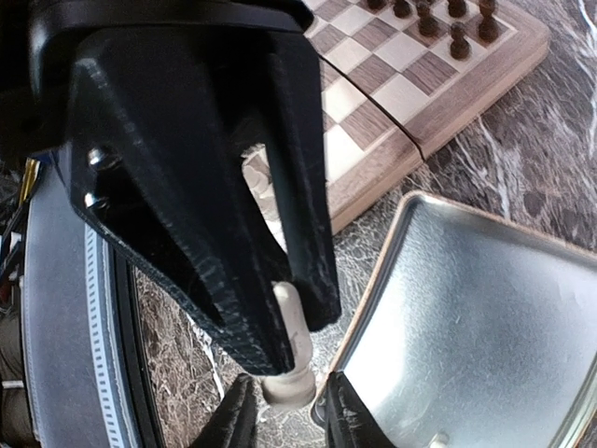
What depth does the camera see the spot at pixel x=57, y=298 at? Give it in m.
=> 0.44 m
Quick one: depth of the spot at pixel x=348, y=142? Give it in m.
=> 0.21 m
please estimate depth for the spot at pixel x=161, y=238
Give it in m.
=> 0.08 m
